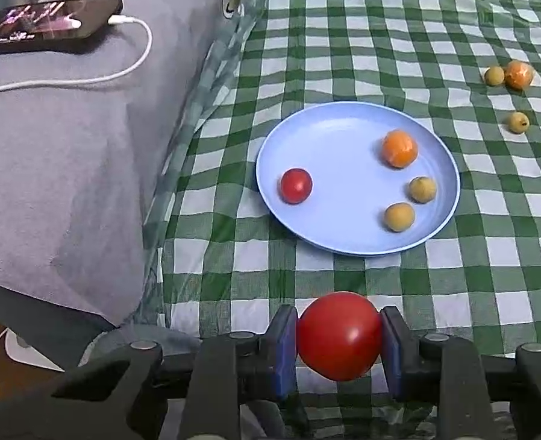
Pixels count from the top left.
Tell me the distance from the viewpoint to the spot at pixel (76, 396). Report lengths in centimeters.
8 centimeters

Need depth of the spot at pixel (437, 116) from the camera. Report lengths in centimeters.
50 centimeters

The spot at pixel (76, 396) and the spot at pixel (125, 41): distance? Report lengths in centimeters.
35 centimeters

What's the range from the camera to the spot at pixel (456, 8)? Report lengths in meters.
0.62 meters

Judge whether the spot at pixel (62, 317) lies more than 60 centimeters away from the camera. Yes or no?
no

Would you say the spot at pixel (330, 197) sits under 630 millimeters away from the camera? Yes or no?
yes

